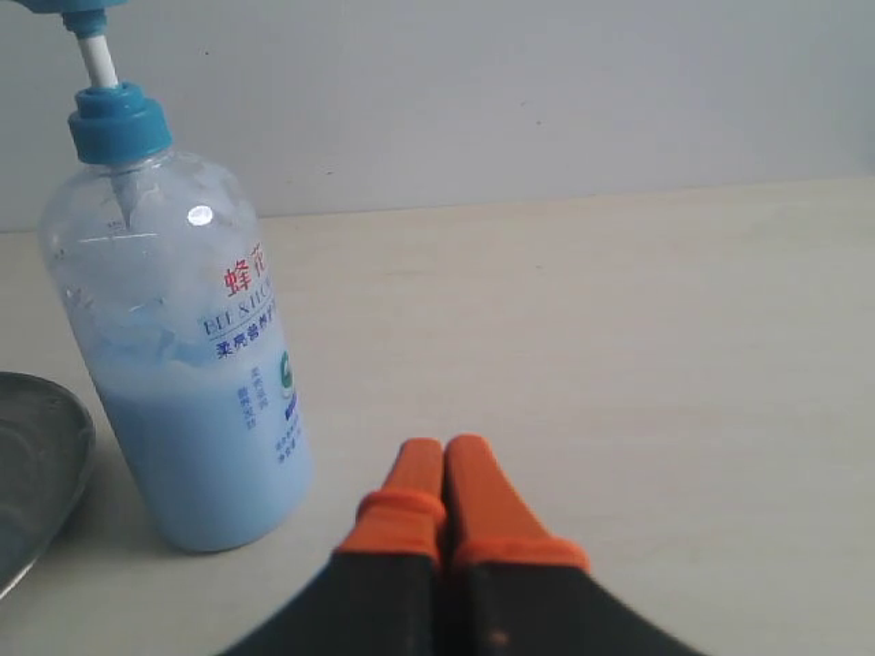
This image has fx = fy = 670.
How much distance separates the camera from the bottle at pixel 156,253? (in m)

0.265 metres, roughly.

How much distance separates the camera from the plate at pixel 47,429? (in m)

0.434 metres, roughly.

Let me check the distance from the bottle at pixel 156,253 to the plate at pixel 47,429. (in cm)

Approximately 24.0 centimetres.

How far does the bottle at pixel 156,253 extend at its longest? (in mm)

Around 222 millimetres, longest side.

